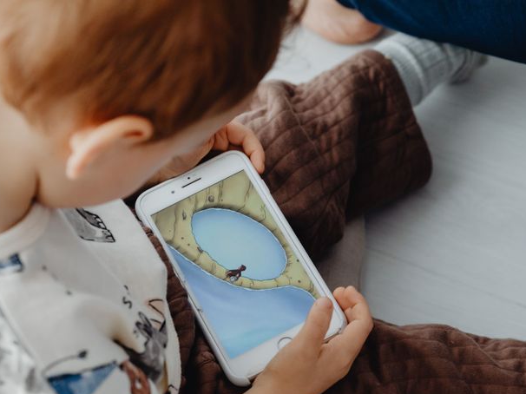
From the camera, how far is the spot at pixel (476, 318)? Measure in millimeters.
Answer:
992mm
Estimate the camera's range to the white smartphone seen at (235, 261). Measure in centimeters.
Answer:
88.0cm
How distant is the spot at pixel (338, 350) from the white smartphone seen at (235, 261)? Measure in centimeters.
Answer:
9.6cm
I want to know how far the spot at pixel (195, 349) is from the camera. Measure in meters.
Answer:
0.847m
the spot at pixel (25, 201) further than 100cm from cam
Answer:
no
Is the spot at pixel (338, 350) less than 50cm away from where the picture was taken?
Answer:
no
